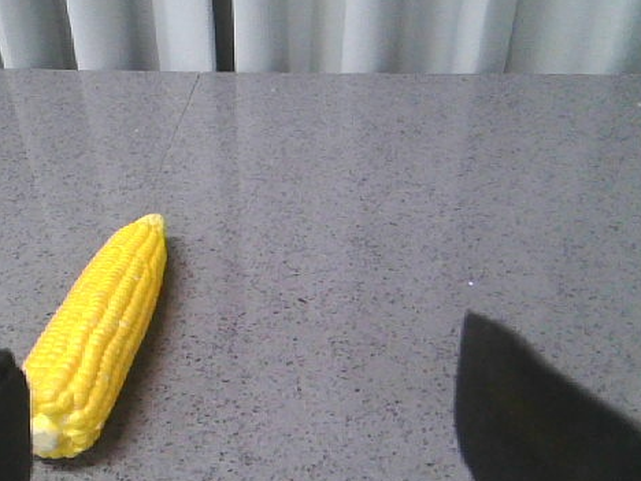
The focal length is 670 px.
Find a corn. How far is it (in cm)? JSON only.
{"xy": [103, 328], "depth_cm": 33.6}
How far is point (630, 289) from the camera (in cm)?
41.5
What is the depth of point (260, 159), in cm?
56.6
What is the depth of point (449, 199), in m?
0.51
